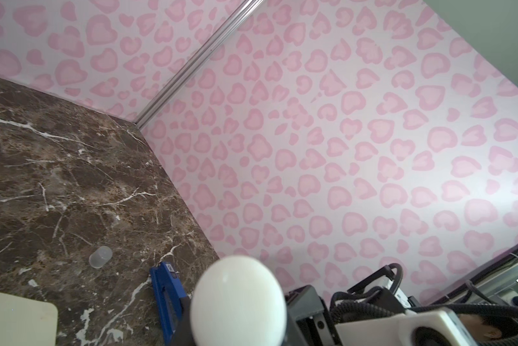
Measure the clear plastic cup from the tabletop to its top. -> It's 0.025 meters tall.
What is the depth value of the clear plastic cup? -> Estimated at 0.359 meters.
